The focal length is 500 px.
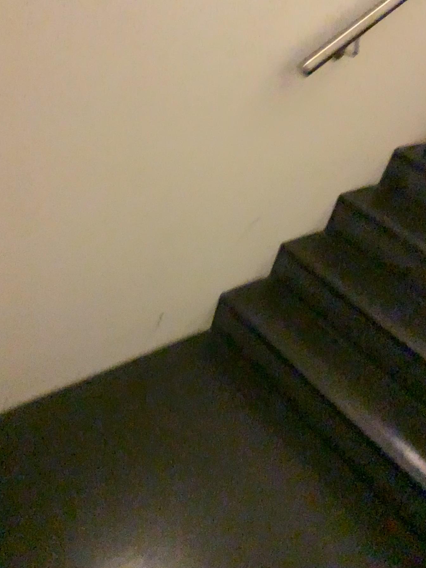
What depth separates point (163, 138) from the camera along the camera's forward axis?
1.25 m

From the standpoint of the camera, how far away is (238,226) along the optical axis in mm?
1716

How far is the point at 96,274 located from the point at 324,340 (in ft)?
2.74

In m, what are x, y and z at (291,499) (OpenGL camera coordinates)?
(0.23, -0.63, -1.47)

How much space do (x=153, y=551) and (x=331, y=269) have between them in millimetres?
1099

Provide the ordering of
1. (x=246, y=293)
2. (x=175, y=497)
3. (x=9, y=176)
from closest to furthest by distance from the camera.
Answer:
(x=9, y=176)
(x=175, y=497)
(x=246, y=293)

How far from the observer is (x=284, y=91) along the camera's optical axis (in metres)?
1.42

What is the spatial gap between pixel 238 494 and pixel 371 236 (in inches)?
43.4

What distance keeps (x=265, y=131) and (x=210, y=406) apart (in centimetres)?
89

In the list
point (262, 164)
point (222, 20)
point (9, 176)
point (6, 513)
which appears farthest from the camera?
point (262, 164)

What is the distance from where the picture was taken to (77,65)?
1.00m

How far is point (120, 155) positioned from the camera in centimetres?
120

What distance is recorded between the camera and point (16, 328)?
1347mm

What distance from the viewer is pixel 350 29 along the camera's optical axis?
1.33 m

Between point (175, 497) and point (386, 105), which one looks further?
point (386, 105)

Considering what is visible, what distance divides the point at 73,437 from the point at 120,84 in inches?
38.6

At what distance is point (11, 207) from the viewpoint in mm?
1099

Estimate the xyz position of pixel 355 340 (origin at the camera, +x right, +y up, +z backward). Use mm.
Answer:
(501, -199, -1775)

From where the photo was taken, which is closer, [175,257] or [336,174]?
[175,257]

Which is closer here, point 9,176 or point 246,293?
point 9,176

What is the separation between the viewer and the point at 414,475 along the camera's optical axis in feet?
4.73

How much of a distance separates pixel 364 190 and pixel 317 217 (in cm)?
25

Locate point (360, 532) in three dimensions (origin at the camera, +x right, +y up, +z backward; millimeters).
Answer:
(418, -707, -1435)
